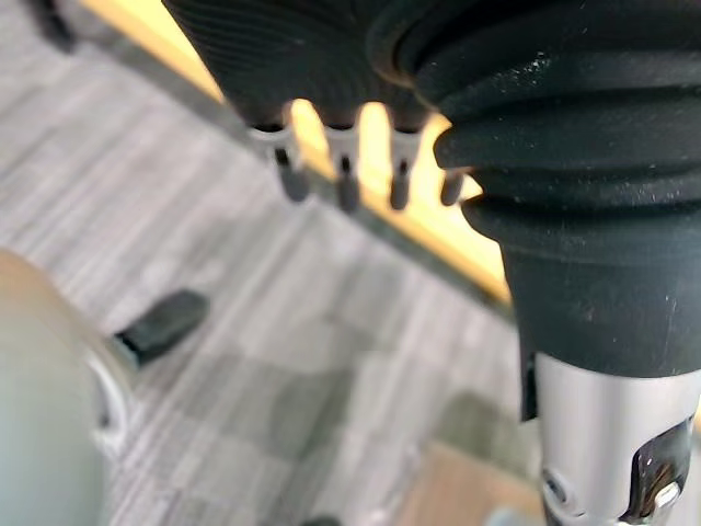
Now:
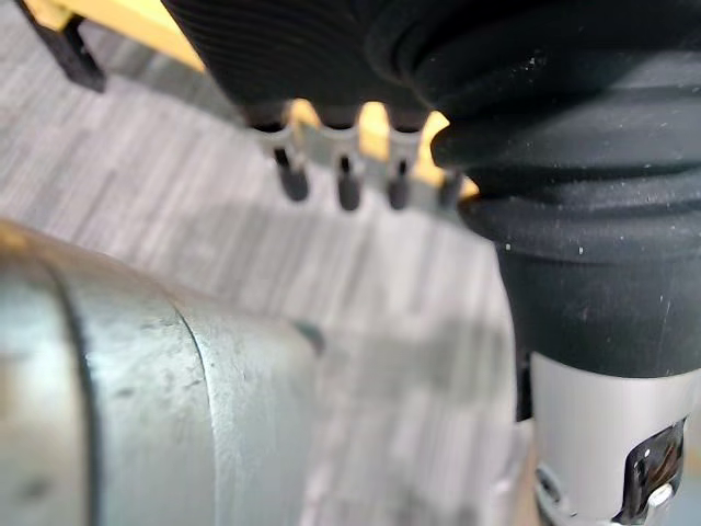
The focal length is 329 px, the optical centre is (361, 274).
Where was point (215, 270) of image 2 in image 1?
[128, 240]
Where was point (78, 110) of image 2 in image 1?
[39, 66]
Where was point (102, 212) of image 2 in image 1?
[31, 162]
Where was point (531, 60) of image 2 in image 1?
on the gripper
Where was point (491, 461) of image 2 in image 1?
[369, 490]
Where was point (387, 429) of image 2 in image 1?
[266, 435]
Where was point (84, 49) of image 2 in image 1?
[56, 12]
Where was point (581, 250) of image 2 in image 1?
on the gripper
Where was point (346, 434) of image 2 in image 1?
[221, 432]
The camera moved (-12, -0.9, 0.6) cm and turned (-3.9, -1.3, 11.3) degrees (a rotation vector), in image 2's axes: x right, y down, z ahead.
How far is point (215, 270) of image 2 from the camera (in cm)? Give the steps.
In image 1: (128, 240)
Lens distortion: small
With the camera's turn undone = (128, 240) rotated by (3.9, 1.3, -11.3) degrees = (134, 263)
Parallax in x = 134 - 215 = -81 px
Pixels from centre = 134 - 361 = -227 px
Depth = (focal length * move right - pixels from centre * move ahead) / parallax = (329 * (-12) - (-227) * 0.6) / (-81) = (-3948 - (-136.2)) / (-81) = -3811.8 / (-81) = 47.1 cm
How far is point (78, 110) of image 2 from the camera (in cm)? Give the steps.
In image 1: (39, 66)
Lens distortion: too large to triangulate
Estimated depth: about 46.6 cm
